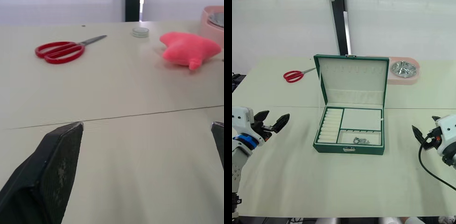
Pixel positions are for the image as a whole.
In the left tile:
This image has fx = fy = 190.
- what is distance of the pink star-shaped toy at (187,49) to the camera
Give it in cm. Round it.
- 32 cm.
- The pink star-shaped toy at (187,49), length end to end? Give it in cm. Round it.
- 10 cm.
